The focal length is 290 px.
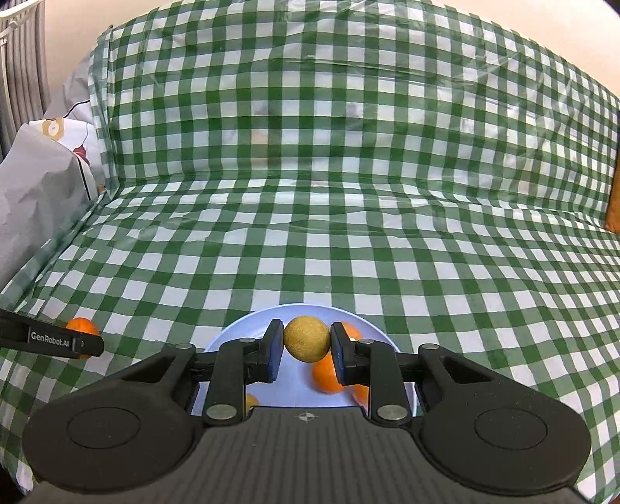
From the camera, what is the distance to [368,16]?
1.337ft

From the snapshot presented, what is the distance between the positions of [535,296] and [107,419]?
0.488 m

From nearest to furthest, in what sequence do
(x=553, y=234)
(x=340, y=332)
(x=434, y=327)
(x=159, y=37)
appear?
(x=340, y=332) < (x=434, y=327) < (x=159, y=37) < (x=553, y=234)

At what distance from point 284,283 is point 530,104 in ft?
2.207

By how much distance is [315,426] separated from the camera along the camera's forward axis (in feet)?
0.177

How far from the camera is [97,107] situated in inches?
17.39

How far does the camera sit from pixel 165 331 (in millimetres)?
298

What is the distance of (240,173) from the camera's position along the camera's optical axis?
567 mm

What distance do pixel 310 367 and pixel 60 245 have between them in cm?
47.9

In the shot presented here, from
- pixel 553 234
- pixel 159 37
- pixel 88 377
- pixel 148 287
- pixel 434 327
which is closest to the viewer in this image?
pixel 88 377

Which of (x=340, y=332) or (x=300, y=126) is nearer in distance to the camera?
(x=340, y=332)

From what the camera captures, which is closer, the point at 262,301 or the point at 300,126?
the point at 262,301

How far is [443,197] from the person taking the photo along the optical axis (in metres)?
0.538

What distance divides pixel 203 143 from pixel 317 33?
0.318 m

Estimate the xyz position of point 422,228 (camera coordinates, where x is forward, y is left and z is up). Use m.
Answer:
(0.461, -0.194, 0.054)

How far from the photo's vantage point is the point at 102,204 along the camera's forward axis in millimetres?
495

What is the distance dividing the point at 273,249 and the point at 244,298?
0.095m

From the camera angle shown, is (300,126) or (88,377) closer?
(88,377)

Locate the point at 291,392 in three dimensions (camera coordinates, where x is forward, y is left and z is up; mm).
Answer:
(252, 14, -123)

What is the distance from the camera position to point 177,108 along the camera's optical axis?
0.489m

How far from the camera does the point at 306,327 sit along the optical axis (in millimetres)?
135

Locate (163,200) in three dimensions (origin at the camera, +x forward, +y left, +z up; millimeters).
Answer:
(511, 282, 118)

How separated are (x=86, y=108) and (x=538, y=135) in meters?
1.053
